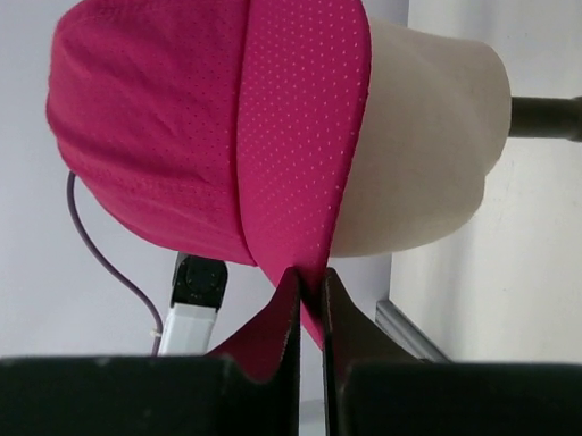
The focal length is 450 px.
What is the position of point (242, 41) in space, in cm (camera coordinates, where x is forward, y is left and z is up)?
(16.0, 1.7, 6.3)

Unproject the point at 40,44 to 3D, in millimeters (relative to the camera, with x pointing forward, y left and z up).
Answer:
(705, 385, 267)

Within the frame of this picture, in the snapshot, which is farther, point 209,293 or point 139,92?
point 209,293

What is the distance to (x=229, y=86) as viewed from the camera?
0.533ft

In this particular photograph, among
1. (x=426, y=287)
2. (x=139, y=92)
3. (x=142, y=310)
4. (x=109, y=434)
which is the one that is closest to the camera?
(x=109, y=434)

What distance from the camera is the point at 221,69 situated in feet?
0.540

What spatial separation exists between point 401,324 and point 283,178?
0.756m

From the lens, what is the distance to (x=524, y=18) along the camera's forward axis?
49.7cm

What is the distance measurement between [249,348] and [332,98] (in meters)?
0.079

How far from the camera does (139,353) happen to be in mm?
874

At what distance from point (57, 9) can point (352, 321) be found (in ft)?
2.579

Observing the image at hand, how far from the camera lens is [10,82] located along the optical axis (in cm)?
70.9

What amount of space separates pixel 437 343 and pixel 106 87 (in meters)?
0.682

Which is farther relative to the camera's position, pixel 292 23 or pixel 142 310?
pixel 142 310

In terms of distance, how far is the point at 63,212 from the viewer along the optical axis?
0.775m

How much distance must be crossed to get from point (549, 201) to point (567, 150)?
6.0 cm

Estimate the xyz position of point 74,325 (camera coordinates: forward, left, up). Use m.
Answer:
(0.828, 0.391, -0.195)

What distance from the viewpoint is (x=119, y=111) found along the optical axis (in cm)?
18.8

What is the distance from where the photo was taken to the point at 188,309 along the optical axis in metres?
0.516

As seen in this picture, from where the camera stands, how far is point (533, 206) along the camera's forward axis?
19.64 inches

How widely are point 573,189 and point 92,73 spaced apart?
1.493ft

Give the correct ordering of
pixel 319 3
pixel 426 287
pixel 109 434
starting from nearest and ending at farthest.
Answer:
pixel 109 434, pixel 319 3, pixel 426 287

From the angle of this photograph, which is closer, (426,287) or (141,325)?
(426,287)
